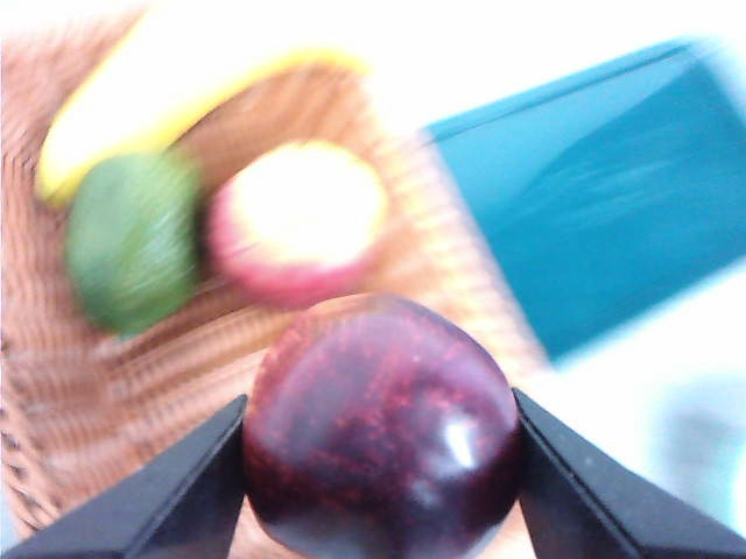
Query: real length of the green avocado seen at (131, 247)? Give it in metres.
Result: approx. 0.081 m
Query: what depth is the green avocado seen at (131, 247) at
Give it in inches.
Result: approx. 8.9 in
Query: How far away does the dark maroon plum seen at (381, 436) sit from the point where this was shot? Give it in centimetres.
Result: approx. 9.5 cm
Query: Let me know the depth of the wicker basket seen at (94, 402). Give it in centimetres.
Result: approx. 24.8 cm
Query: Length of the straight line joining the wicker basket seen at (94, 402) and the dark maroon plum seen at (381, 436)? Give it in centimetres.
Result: approx. 20.6 cm
